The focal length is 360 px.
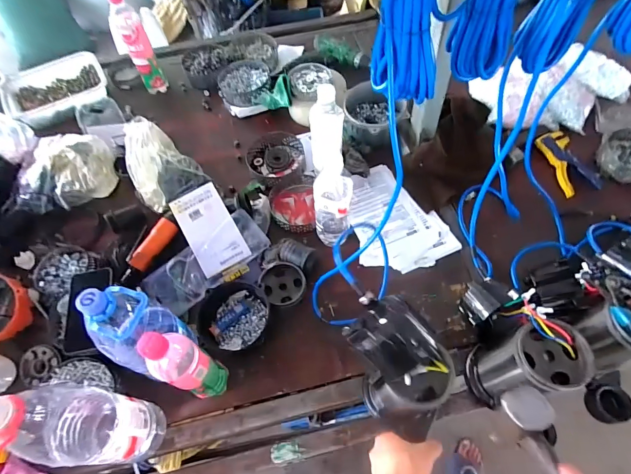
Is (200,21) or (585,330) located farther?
(200,21)

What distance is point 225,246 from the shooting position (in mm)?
714

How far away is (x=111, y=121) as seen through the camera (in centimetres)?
96.5

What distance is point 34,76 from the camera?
1.051 metres

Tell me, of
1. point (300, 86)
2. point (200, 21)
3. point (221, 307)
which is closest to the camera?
point (221, 307)

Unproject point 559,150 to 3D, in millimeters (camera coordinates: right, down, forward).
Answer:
(572, -199, 840)

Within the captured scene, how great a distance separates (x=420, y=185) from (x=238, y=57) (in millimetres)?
655

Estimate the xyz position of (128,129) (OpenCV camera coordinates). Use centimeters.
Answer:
(-36.7, -20.8, 72.5)

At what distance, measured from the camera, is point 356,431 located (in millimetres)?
554

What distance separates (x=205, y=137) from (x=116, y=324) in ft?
1.941

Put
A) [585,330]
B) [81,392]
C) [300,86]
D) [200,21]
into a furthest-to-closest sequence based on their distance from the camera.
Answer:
[200,21] → [300,86] → [585,330] → [81,392]

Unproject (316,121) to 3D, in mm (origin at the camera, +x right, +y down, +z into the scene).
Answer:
(3, -224, 717)

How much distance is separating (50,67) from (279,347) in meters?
1.057

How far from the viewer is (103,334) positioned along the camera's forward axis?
1.518ft

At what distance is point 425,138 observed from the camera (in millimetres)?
801

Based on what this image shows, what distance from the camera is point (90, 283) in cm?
68.0

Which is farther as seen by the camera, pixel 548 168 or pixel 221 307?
pixel 548 168

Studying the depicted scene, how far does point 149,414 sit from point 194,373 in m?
0.132

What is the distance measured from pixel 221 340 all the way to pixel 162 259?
0.242 meters

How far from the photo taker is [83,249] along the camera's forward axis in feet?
2.455

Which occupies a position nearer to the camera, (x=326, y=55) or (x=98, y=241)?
(x=98, y=241)

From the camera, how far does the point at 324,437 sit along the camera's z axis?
1.849 feet

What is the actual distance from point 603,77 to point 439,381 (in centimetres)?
93.5
